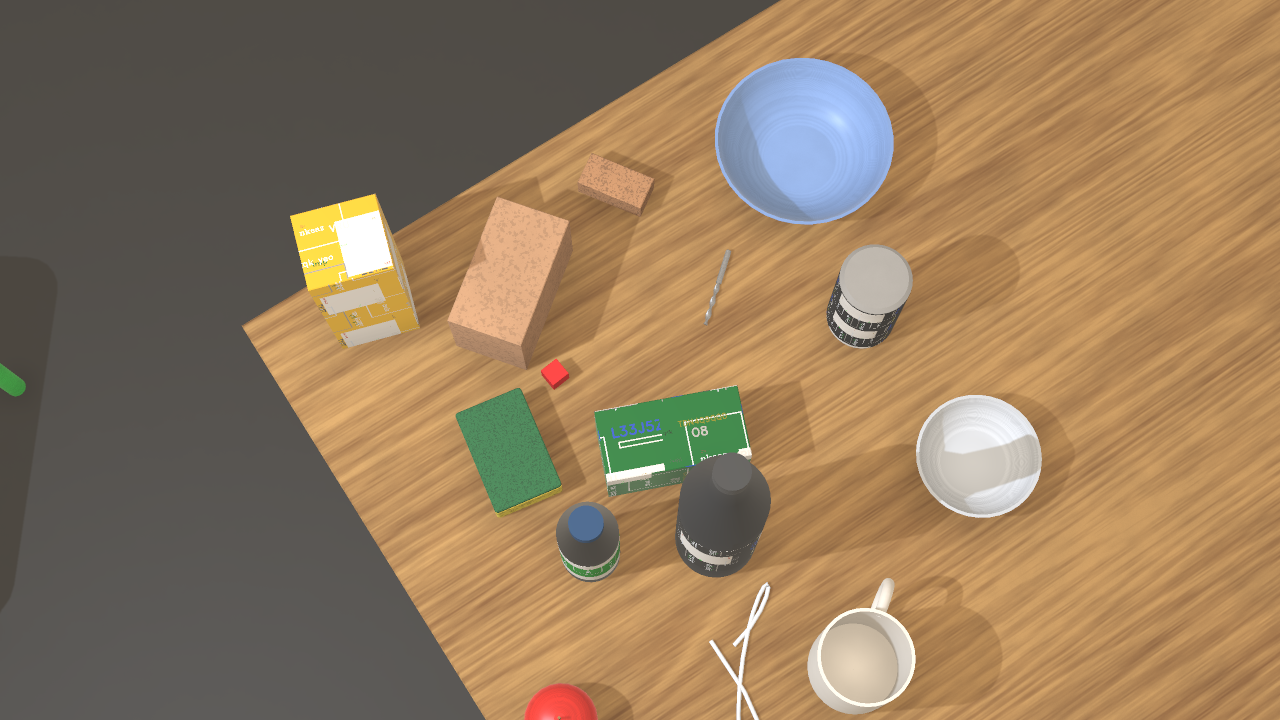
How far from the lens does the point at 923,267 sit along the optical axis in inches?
67.16

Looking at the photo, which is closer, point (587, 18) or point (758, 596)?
point (758, 596)

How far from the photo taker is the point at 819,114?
5.707 ft

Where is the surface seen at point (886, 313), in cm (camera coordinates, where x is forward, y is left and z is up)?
(157.2, -22.1, 4.2)

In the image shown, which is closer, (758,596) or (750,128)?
(758,596)

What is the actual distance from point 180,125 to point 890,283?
4.994ft

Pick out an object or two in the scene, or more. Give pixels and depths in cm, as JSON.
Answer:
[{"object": "sponge", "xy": [509, 452], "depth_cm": 162.5}]

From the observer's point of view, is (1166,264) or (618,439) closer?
(618,439)

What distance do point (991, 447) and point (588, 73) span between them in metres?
1.29

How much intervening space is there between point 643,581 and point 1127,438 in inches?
18.82

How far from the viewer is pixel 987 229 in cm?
171.6

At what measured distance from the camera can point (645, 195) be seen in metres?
1.70

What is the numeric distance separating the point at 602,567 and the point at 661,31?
4.627 ft

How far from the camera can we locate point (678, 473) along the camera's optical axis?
5.249 feet

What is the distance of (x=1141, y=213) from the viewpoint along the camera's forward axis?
5.646ft

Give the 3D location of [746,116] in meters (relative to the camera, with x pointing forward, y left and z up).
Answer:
(1.725, -0.105, 0.239)

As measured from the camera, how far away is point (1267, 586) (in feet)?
5.33

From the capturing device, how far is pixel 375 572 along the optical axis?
254.9cm
